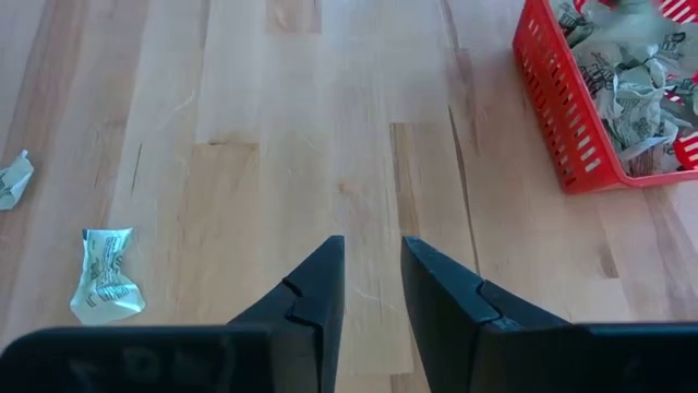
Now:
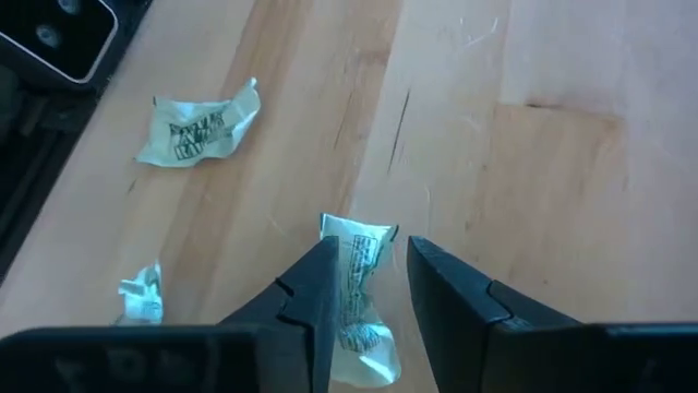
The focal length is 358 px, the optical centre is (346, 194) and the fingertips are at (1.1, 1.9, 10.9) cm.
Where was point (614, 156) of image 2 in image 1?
[253, 166]
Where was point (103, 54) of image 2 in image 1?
out of view
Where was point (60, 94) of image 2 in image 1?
out of view
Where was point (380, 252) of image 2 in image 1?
[125, 244]
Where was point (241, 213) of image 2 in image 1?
[31, 242]
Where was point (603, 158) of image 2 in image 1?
[248, 167]
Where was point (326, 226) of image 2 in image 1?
[89, 237]
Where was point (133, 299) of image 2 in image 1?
out of view
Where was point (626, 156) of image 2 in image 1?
[259, 164]
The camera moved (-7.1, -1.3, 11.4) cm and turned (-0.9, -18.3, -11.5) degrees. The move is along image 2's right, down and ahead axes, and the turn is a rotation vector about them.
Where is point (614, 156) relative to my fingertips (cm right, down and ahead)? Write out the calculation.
In image 1: (253, 166)
Lens distortion: small
Without the rotation = (253, 166) rotated by (0.9, 18.3, 11.5) degrees = (376, 155)
Disparity in x = 376 - 614 = -238 px
Pixels from centre = 376 - 346 = 30 px
Depth = (focal length · move right - pixels from centre · move ahead) / disparity = (358 · (-7.1) - 30 · 11.4) / (-238) = (-2541.8 - 342) / (-238) = -2883.8 / (-238) = 12.1 cm
Right of the camera = (x - centre x) · depth / focal length = (614 - 346) · 12.1 / 358 = 9.1 cm
Down from the camera = (y - centre y) · depth / focal length = (156 - 194) · 12.1 / 358 = -1.3 cm
From the fingertips = (right, down, depth) - fingertips = (9.1, -1.3, 12.1) - (1.1, 1.9, 10.9) = (8.0, -3.2, 1.2) cm
Is that point where the fingertips would close? no
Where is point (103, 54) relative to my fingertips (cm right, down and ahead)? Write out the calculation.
In image 1: out of view, so can't triangulate
Depth ≈ 17.1 cm
Right of the camera ≈ -11.8 cm
Down from the camera ≈ -6.8 cm
From the fingertips = (right, down, depth) - fingertips = (-11.8, -6.8, 17.1) - (1.1, 1.9, 10.9) = (-12.9, -8.7, 6.2) cm
Is that point where the fingertips would close? no
